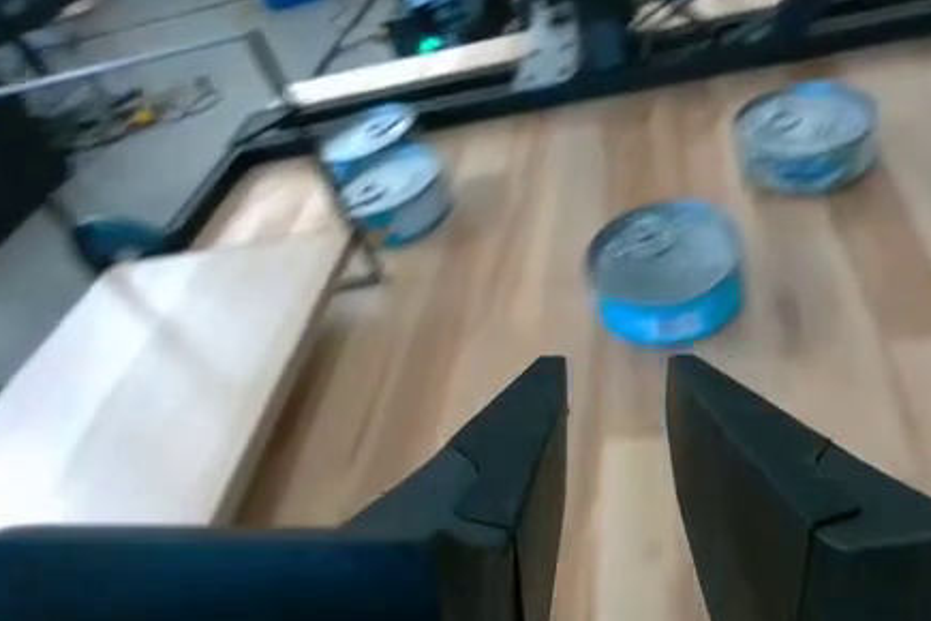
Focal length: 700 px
From the camera's view, does putting your hand on the right side of the silver can at 397,198 and pushing move the silver can at 397,198 toward the lid at 664,253? -> no
If I'm facing the camera, should I look to my right or left of the silver can at 397,198 to find the lid at 664,253? -> left
